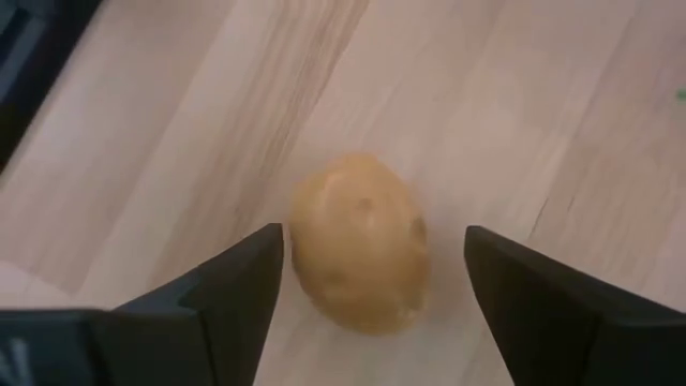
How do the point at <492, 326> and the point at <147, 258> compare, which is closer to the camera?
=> the point at <492, 326>
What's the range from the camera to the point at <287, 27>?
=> 135 mm
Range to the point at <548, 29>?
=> 135 mm
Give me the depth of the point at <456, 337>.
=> 128 mm
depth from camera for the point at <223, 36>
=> 135 mm
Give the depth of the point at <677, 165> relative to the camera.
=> 132 mm
